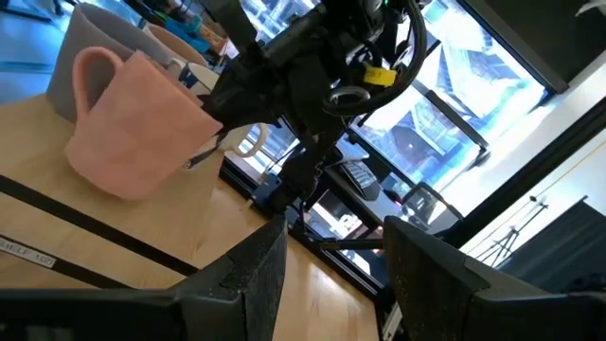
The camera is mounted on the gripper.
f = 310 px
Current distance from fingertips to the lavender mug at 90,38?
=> About 29.0 cm
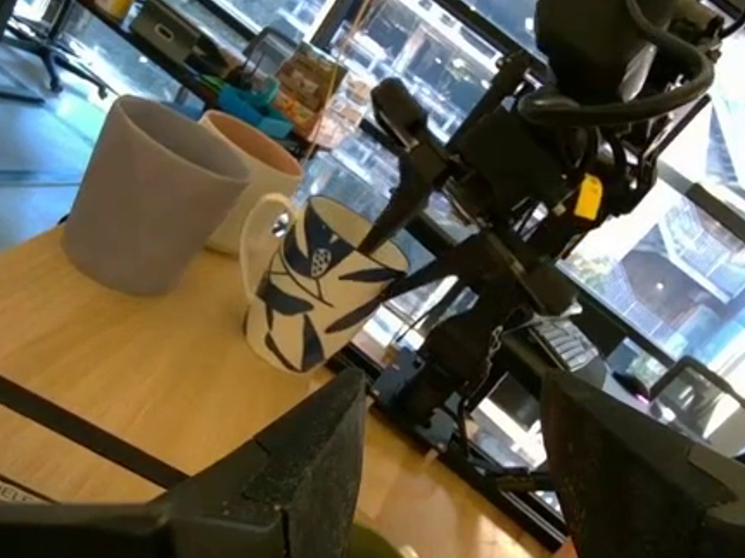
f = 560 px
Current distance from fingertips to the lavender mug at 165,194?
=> About 26.1 cm
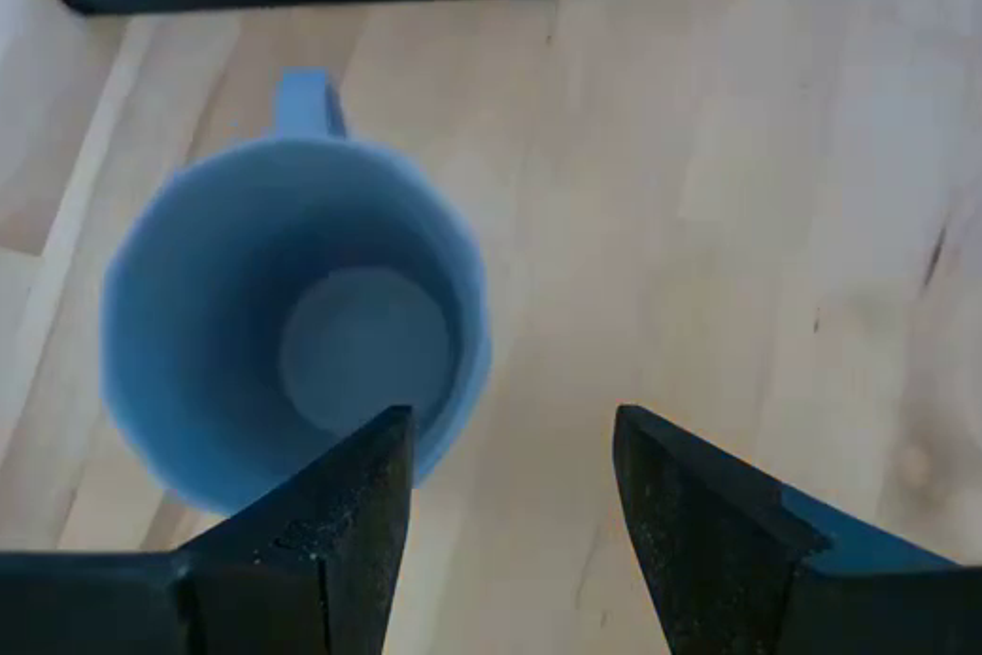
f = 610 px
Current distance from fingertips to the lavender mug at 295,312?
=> About 14.2 cm
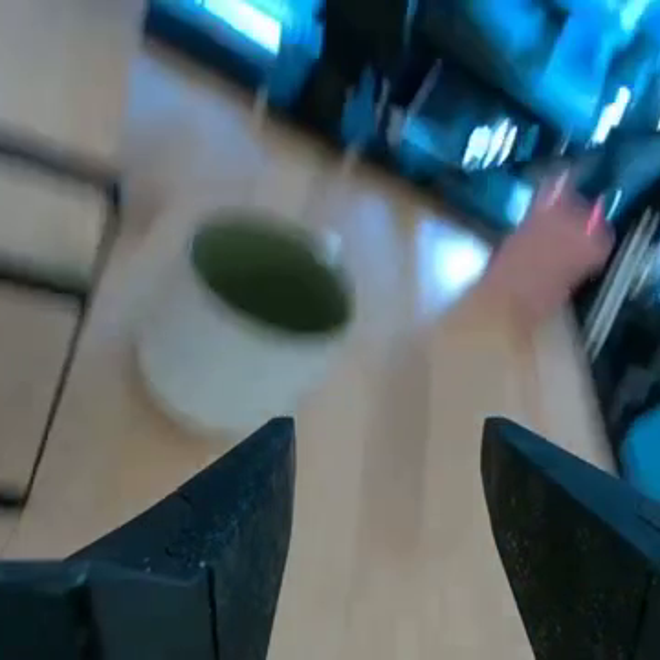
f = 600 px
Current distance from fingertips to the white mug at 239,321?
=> About 17.7 cm
